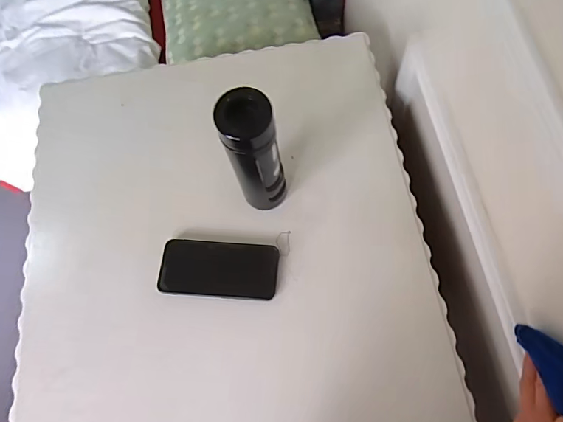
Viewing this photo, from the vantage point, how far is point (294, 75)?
27.81 inches

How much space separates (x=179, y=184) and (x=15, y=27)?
32.00 inches

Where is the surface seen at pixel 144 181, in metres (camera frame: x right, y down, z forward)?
(-0.228, -0.049, 0.704)

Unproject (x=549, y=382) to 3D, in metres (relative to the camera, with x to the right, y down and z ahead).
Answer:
(0.259, 0.166, 0.386)

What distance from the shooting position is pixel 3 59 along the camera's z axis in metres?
1.093

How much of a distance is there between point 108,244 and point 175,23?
676 millimetres

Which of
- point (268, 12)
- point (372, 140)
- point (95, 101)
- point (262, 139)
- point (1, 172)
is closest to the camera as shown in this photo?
point (262, 139)

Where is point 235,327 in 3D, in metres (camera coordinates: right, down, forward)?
(-0.062, 0.160, 0.570)

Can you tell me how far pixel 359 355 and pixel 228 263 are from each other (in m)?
0.229

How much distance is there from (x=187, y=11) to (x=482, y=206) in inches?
35.17

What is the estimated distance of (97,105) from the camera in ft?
2.407

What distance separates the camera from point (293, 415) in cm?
56.1

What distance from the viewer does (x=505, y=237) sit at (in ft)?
1.620

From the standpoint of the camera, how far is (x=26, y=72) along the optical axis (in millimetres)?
1090

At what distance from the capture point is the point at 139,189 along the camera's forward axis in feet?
2.293

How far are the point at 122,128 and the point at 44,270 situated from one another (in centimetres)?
26.3

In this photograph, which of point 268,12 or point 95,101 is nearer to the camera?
point 95,101

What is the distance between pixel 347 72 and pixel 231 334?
46.1 centimetres

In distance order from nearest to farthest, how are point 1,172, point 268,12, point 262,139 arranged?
point 262,139 < point 268,12 < point 1,172

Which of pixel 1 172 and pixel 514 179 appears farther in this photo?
pixel 1 172

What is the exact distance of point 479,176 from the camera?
0.526 meters

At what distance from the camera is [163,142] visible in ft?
2.365
